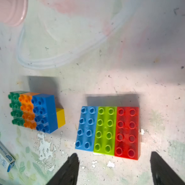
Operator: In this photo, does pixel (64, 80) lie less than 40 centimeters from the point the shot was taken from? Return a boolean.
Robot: True
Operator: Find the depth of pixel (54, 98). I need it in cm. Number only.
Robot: 24.6
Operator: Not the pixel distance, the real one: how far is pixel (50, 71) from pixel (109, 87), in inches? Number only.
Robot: 5.2
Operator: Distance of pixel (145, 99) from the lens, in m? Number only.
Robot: 0.153
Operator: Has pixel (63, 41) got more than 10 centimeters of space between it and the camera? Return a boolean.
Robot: True
